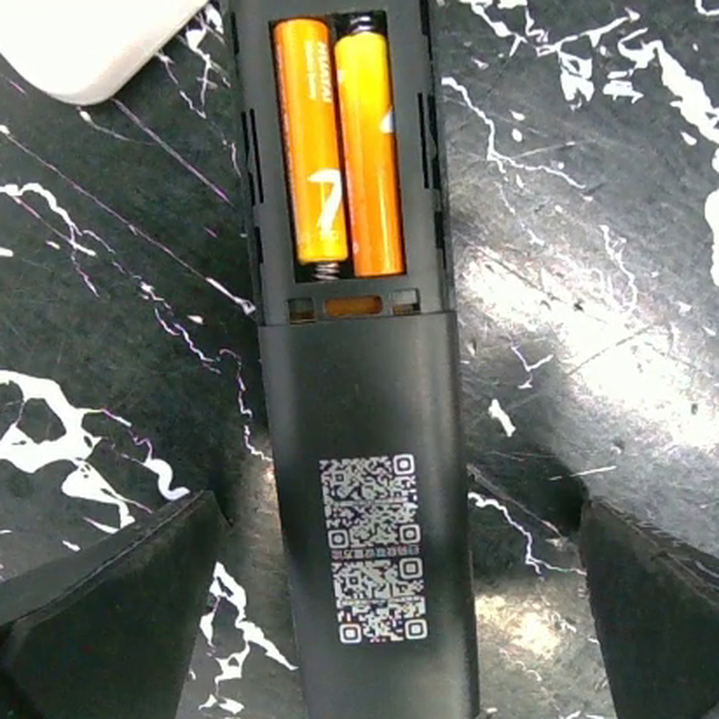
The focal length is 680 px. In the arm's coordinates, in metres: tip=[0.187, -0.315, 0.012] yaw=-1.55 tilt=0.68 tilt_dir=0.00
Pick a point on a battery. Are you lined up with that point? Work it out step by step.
Battery: at (302, 42)
Spot straight below the gripper: (395, 513)
Error right in the image: about -0.017 m
Error up in the image: about 0.090 m
Image right, in the arm's axes = (cos(yaw), sin(yaw)) = (cos(-1.55), sin(-1.55)) = (0.021, -1.000)
Image up, in the arm's axes = (-sin(yaw), cos(yaw)) = (1.000, 0.021)
Move = error right * image right + error up * image up = -0.017 * (0.021, -1.000) + 0.090 * (1.000, 0.021) = (0.090, 0.019) m
Target = tip + move = (0.187, -0.315) + (0.090, 0.019) = (0.277, -0.296) m
Length of the move = sqrt(0.090^2 + 0.019^2) = 0.092 m
Lined up (within 0.02 m)? 0.092 >= 0.02, so no
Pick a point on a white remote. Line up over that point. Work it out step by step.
White remote: at (77, 51)
Spot straight below the gripper: (395, 513)
Error right in the image: about -0.059 m
Error up in the image: about 0.090 m
Image right, in the arm's axes = (cos(yaw), sin(yaw)) = (cos(-1.55), sin(-1.55)) = (0.021, -1.000)
Image up, in the arm's axes = (-sin(yaw), cos(yaw)) = (1.000, 0.021)
Move = error right * image right + error up * image up = -0.059 * (0.021, -1.000) + 0.090 * (1.000, 0.021) = (0.089, 0.061) m
Target = tip + move = (0.187, -0.315) + (0.089, 0.061) = (0.276, -0.254) m
Length of the move = sqrt(0.089^2 + 0.061^2) = 0.108 m
Lined up before the move (within 0.02 m)? 0.108 >= 0.02, so no
